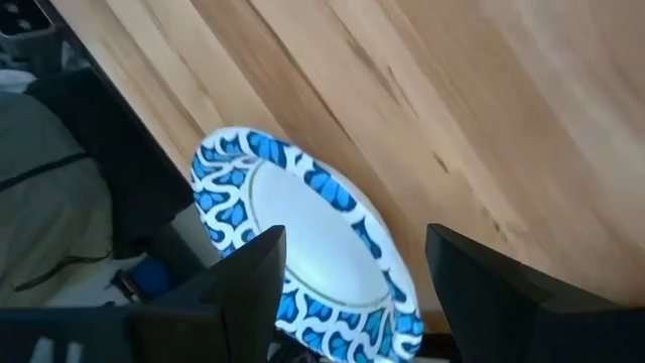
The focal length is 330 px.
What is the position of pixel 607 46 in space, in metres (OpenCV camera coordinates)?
(0.090, -0.043, 0.104)

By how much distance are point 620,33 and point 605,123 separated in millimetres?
30

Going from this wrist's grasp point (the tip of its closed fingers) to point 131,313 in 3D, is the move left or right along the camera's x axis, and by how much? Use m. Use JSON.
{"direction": "left", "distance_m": 0.032}

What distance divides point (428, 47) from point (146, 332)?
5.46 inches

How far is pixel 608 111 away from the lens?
11.2 centimetres

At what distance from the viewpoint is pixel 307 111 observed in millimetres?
196

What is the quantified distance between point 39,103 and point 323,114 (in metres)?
0.68

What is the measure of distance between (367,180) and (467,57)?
0.291 feet

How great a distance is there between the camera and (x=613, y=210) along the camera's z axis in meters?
0.13

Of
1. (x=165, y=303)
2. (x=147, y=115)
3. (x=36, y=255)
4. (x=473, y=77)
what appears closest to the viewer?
(x=165, y=303)

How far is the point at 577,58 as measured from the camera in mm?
110

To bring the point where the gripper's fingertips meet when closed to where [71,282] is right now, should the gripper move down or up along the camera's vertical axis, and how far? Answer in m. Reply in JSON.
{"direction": "down", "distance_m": 0.170}

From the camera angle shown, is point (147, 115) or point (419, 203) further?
point (147, 115)

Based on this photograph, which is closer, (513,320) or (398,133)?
(513,320)

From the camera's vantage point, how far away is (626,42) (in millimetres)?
101

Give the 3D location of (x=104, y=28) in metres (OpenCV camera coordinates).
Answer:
(-0.202, -0.138, 0.291)

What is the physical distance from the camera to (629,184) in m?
0.12

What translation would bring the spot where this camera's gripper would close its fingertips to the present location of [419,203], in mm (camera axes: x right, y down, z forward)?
(40, -7, 72)

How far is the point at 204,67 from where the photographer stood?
0.765ft

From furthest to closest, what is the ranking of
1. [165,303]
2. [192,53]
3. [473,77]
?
[192,53], [473,77], [165,303]

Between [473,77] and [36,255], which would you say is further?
[36,255]

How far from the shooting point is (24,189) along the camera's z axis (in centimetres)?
55.0

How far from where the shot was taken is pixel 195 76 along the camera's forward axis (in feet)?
0.81

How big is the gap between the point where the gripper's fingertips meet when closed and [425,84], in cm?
7.9

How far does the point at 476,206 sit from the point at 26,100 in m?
0.78

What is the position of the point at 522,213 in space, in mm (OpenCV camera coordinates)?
(89, 15, 149)
